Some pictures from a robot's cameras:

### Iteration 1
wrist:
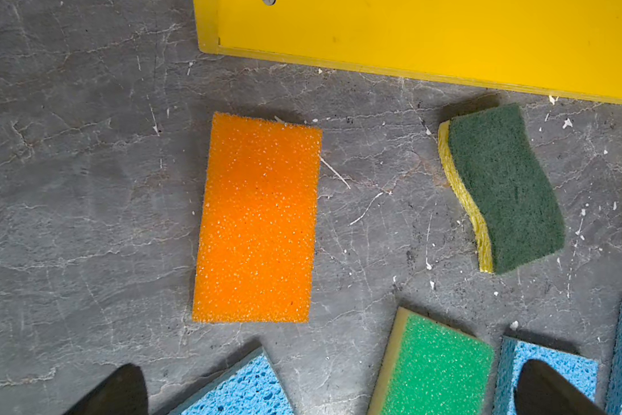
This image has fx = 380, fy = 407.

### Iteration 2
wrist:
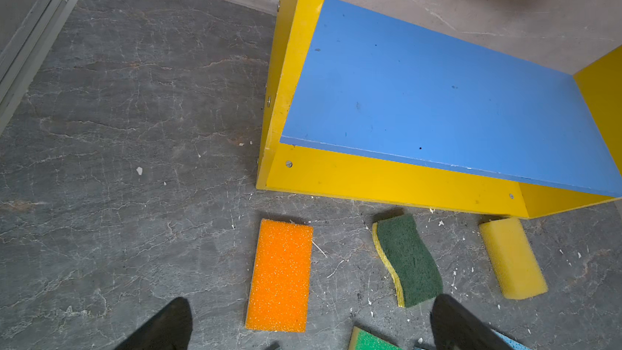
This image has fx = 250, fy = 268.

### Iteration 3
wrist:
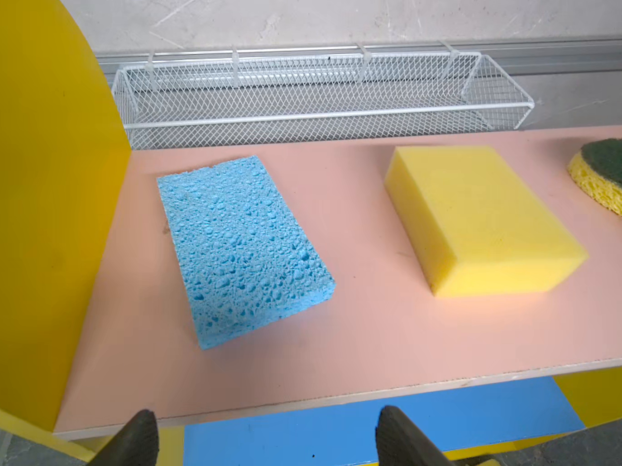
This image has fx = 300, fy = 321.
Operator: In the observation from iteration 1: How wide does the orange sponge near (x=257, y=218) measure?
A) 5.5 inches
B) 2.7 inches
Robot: B
